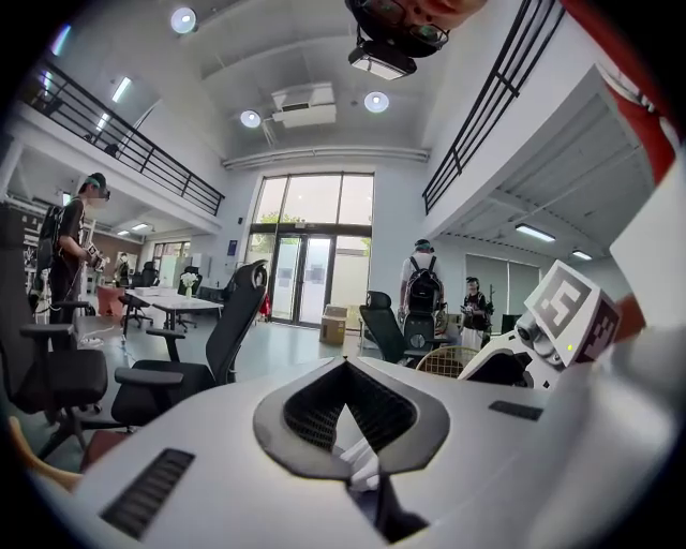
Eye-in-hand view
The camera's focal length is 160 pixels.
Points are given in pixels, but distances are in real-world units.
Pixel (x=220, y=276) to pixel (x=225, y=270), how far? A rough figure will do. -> Straight line: 27 cm.
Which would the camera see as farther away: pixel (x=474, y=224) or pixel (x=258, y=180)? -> Pixel (x=258, y=180) is further.
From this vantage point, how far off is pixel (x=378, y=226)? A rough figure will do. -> I'd estimate 392 cm.
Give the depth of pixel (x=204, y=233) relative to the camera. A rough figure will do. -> Estimated at 424 cm.
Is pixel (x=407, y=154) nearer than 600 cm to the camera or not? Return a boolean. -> True
